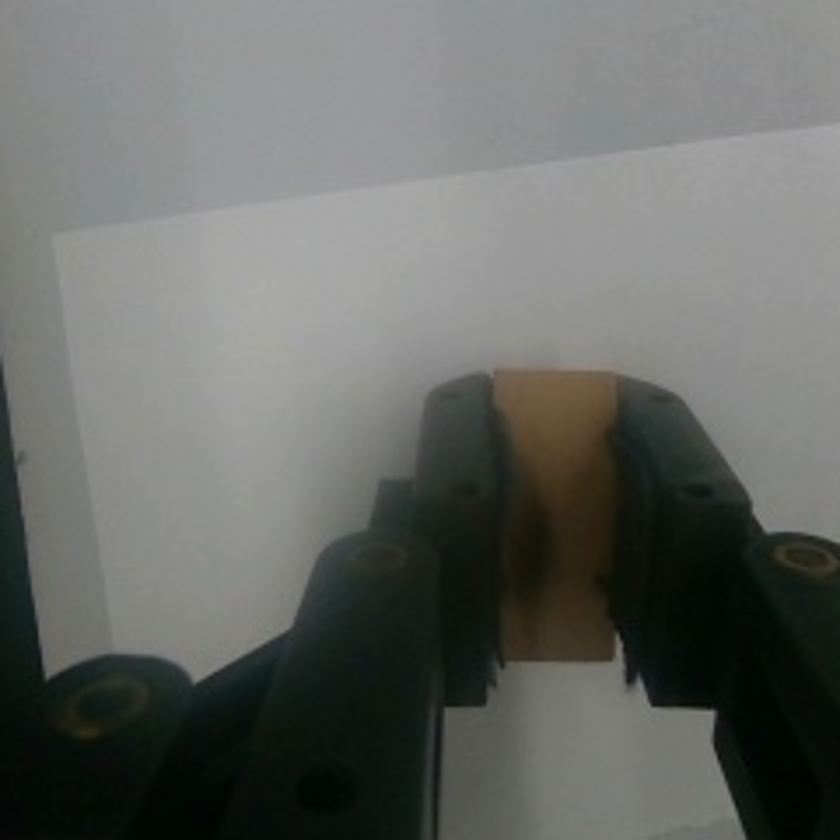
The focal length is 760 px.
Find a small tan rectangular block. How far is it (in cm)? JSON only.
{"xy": [554, 404], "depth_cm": 9.4}
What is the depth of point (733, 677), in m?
0.07
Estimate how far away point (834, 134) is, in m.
0.12
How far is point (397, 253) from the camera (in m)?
0.12
